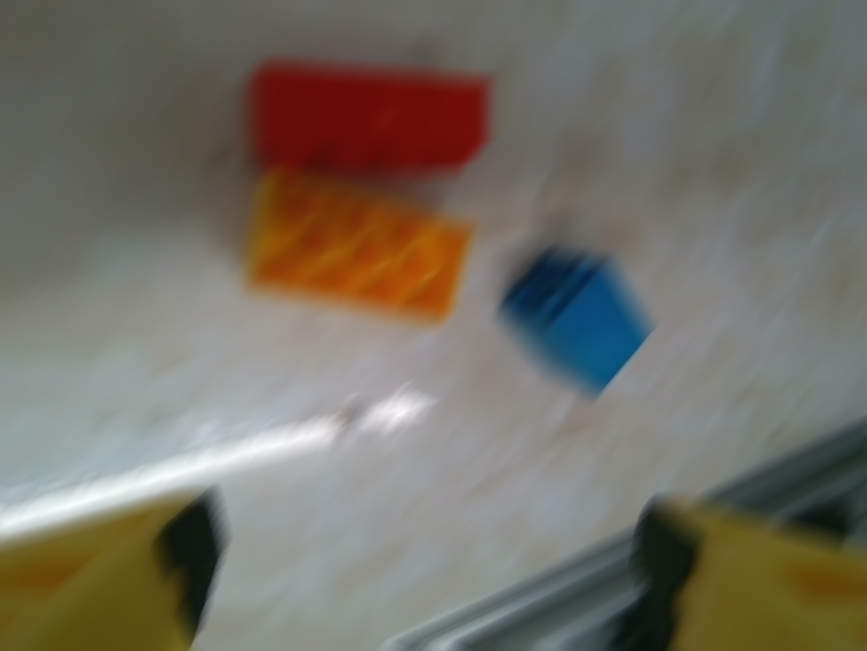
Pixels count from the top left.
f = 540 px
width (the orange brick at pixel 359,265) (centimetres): 3.0
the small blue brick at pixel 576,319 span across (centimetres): 4.8
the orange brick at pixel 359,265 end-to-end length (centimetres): 6.4
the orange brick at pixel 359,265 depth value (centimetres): 15.6
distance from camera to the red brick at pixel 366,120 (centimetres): 13.7
